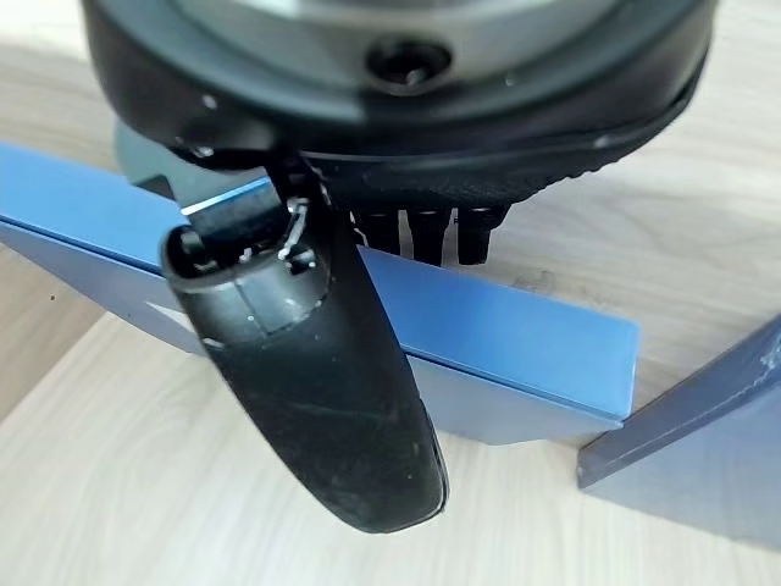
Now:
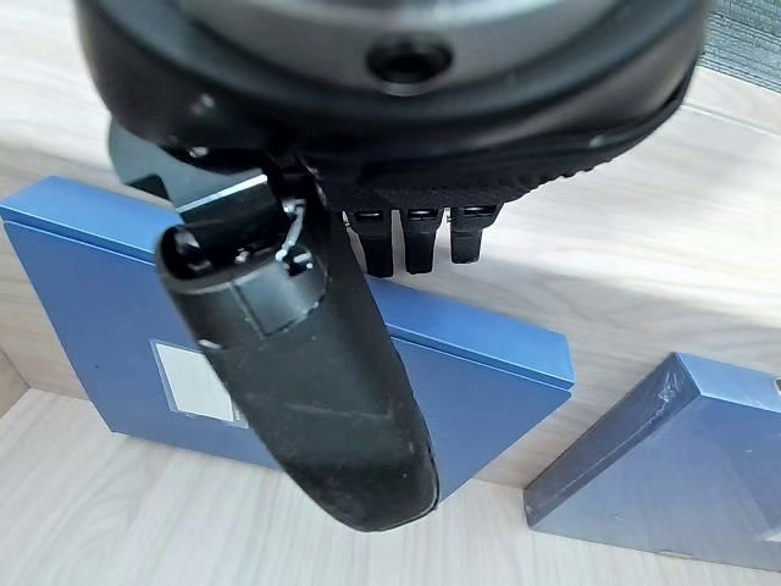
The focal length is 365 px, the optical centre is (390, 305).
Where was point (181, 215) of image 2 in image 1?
on the gripper
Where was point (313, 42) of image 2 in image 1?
moved
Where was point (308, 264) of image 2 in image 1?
on the gripper
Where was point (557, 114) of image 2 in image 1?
on the gripper
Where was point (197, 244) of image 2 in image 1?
on the gripper
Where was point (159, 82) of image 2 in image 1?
on the gripper
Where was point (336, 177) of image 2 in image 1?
on the gripper
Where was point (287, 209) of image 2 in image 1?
on the gripper
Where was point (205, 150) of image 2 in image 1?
on the gripper
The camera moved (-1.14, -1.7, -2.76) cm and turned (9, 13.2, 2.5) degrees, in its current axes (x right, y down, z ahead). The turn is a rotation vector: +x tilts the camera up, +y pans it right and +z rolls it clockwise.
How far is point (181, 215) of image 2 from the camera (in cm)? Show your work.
Match in image 1: it moves with the camera, so can't triangulate
Depth ≈ 5.5 cm
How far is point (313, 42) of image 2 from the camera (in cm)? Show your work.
Match in image 1: it moved, so can't triangulate
Depth ≈ 4.2 cm
